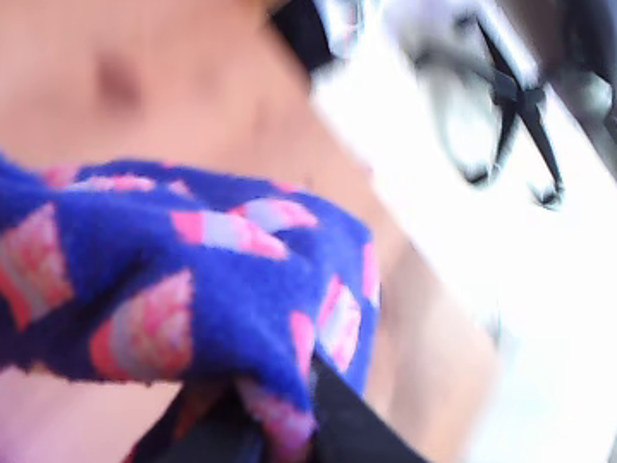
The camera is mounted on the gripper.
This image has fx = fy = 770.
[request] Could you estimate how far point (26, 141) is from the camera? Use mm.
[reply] Point (26, 141) sits about 355 mm away.
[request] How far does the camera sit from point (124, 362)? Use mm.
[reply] About 106 mm.
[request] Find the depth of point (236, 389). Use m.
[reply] It's 0.114 m away.
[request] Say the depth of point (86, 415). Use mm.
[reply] 349 mm from the camera.
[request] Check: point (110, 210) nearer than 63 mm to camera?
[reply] No.
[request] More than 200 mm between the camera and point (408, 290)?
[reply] Yes.
